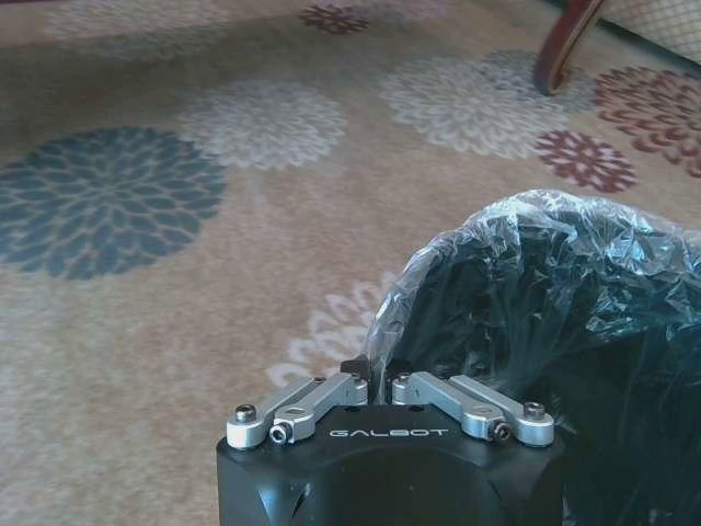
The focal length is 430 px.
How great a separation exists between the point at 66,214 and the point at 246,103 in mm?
432

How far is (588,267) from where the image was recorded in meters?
0.233

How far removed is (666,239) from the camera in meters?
0.223

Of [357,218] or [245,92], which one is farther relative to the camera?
[245,92]

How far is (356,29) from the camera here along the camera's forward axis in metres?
1.232

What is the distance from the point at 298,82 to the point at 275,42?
219mm

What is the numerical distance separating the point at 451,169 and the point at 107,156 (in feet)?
2.098

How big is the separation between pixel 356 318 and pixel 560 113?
798mm

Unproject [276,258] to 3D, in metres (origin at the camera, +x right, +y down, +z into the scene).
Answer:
(-0.116, -0.017, 0.661)

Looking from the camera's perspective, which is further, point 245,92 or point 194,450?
point 245,92

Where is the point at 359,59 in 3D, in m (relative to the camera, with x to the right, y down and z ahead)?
(0.018, -0.541, 1.110)

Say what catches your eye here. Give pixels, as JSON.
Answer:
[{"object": "crinkled clear liner", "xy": [526, 236]}]

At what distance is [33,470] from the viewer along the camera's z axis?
1.463 feet

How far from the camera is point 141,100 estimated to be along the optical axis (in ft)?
2.937

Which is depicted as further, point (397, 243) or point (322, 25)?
point (322, 25)

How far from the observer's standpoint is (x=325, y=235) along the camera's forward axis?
2.309ft

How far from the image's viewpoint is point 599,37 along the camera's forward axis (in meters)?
1.387

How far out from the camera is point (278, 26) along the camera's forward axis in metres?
1.191
